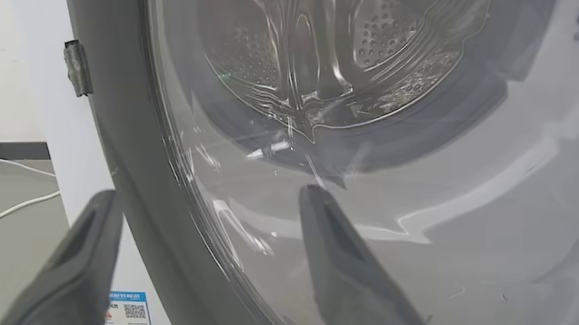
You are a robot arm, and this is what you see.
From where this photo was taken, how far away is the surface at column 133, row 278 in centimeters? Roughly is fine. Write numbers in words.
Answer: fifty-three centimetres
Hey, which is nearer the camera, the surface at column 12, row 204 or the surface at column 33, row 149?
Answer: the surface at column 12, row 204
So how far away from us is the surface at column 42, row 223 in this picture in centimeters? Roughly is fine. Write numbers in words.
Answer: eighty-eight centimetres
